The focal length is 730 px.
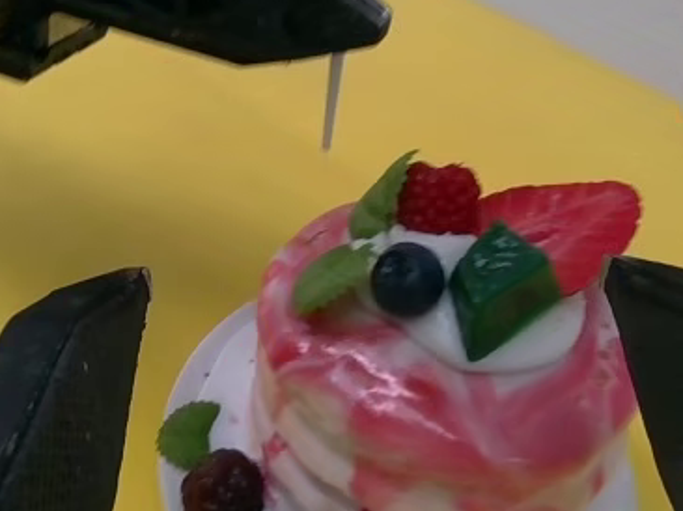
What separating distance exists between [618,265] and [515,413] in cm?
4.7

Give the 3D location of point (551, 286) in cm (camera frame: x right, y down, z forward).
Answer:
(4.1, 0.6, 14.1)

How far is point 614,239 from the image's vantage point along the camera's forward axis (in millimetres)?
152

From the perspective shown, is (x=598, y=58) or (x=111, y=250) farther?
(x=598, y=58)

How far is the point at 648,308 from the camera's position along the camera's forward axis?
0.306ft

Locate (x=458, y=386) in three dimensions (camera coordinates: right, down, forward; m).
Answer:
(0.022, 0.025, 0.138)

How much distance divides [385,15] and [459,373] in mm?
73

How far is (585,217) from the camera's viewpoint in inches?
6.03

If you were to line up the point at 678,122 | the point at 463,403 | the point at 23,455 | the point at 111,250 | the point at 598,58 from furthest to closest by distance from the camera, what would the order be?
the point at 598,58 → the point at 678,122 → the point at 111,250 → the point at 463,403 → the point at 23,455

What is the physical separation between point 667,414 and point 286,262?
0.094m

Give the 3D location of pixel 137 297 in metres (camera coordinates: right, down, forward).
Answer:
(-0.027, 0.006, 0.097)

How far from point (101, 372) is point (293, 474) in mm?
88

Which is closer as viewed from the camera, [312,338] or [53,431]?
[53,431]

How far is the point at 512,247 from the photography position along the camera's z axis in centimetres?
13.8

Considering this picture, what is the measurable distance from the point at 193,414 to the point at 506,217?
0.095 metres

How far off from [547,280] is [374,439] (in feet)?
0.147

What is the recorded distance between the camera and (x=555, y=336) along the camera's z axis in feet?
0.467

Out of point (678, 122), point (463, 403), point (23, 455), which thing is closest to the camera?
point (23, 455)

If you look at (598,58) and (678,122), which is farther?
(598,58)

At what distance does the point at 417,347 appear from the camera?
0.141 meters

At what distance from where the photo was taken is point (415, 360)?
140 mm

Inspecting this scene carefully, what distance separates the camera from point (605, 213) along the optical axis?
0.154 metres

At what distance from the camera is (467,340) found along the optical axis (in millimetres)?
138
